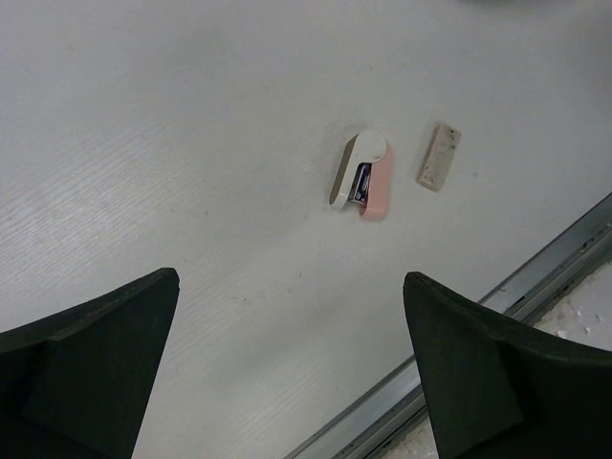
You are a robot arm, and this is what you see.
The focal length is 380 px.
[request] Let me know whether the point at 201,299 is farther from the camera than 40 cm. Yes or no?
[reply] No
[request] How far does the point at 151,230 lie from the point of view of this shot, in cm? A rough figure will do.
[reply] Roughly 28 cm
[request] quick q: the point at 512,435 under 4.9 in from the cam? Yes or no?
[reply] Yes
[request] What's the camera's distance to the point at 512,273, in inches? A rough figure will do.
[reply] Roughly 13 in
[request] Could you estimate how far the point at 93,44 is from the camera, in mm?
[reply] Roughly 276 mm
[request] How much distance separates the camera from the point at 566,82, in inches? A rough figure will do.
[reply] Roughly 14 in
